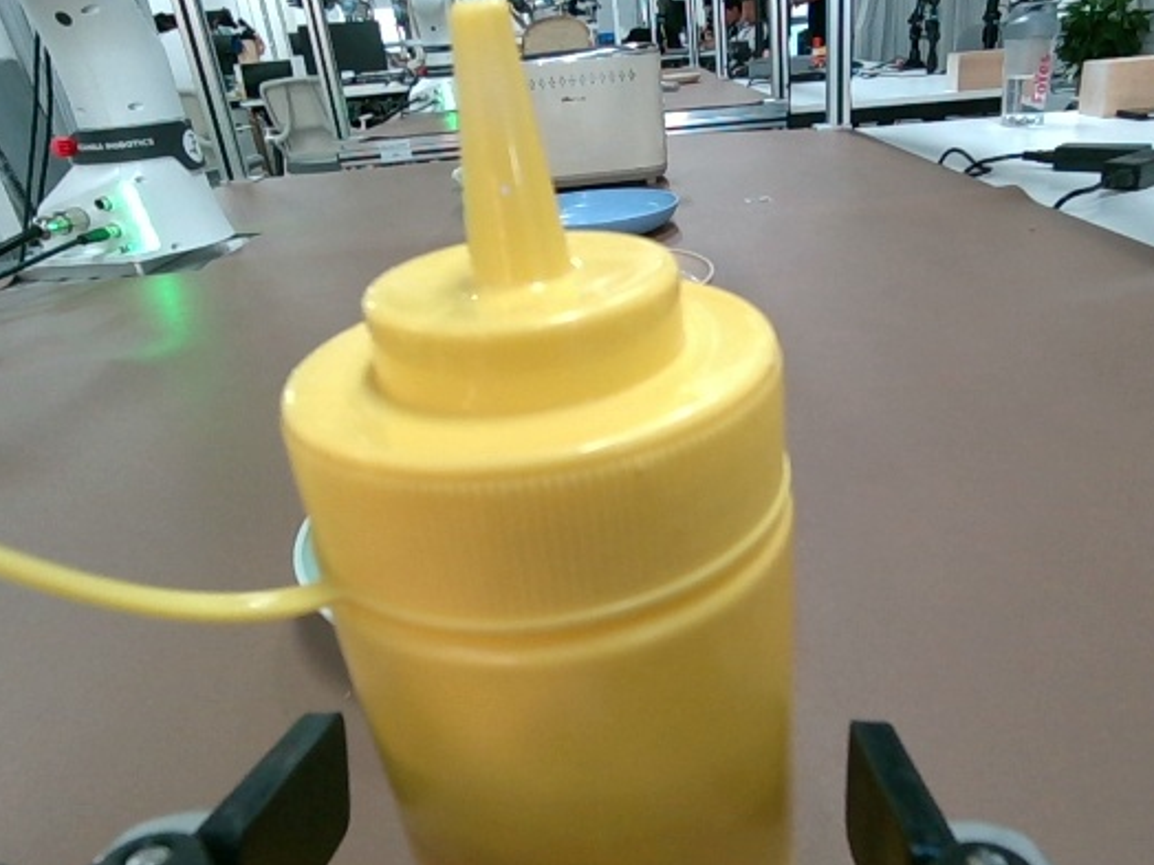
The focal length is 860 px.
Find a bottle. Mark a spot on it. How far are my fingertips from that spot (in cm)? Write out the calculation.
Where the fingertips would meet: at (605, 741), depth ≈ 16.4 cm
Bottle: at (540, 465), depth ≈ 8.4 cm
Forward = object depth - fingertip depth = 8.4 - 16.4 = -8.0 cm
Right of the fingertips ≈ -0.1 cm
Down from the fingertips ≈ -5.6 cm
Straight-line distance = sqrt(forward^2 + right^2 + down^2) = sqrt((-8.0)^2 + (-0.1)^2 + (-5.6)^2) = 9.8 cm
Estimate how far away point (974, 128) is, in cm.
149.0
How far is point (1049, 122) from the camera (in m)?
1.506
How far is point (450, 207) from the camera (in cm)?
115.8
